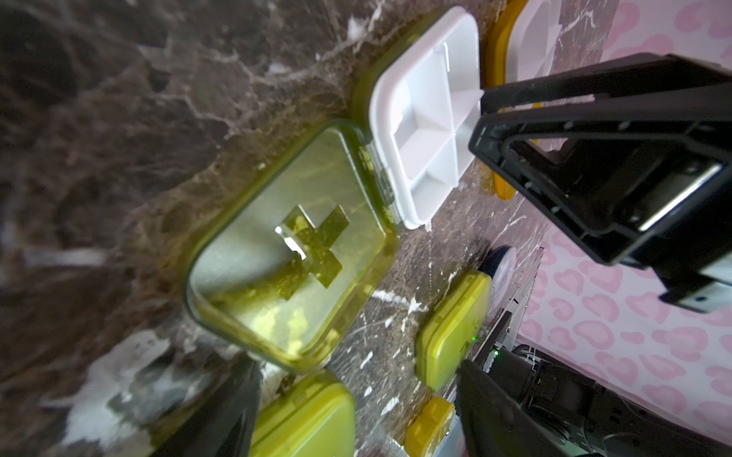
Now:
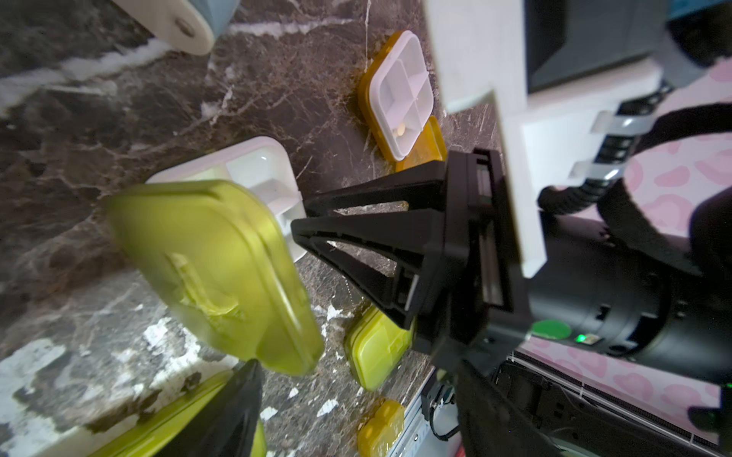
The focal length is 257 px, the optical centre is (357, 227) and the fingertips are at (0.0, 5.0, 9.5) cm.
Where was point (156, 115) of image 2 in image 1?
[302, 24]
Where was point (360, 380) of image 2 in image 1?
[422, 377]
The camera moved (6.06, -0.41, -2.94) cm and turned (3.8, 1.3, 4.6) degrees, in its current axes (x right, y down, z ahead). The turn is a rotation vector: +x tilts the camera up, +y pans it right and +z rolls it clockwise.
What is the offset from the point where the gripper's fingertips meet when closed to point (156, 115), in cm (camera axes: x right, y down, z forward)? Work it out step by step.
In image 1: (302, 24)
Lens distortion: small
With the camera's turn undone = (302, 24) rotated by (-3.8, -1.3, -4.6) degrees = (284, 54)
Shift in x = 284 - 156 = 128 px
Pixels from centre = 284 - 357 = -73 px
Depth = (focal length * move right - pixels from centre * move ahead) / shift = (257 * 6.06 - (-73) * (-2.94)) / 128 = (1557.42 - 214.62) / 128 = 1342.8 / 128 = 10.5 cm
Right of the camera ~ -8.2 cm
Down from the camera ~ -4.3 cm
From the fingertips = (right, down, depth) - fingertips = (-8.2, -4.3, 10.5) - (0.0, 5.0, 9.5) = (-8.2, -9.3, 1.0) cm
Would closing now pinch that exact spot? no
